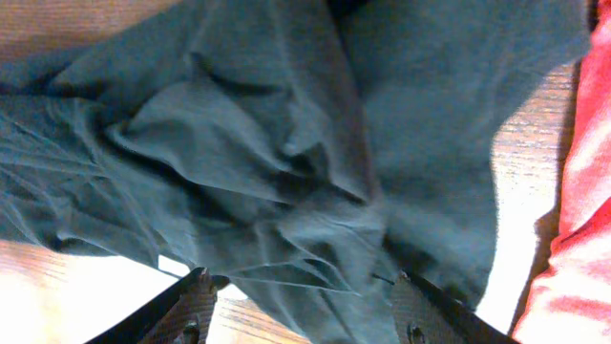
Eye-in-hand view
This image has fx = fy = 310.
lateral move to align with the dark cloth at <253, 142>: left: 2.8 cm
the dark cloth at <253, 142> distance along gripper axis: 9.1 cm
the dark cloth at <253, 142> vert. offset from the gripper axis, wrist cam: up: 1.4 cm
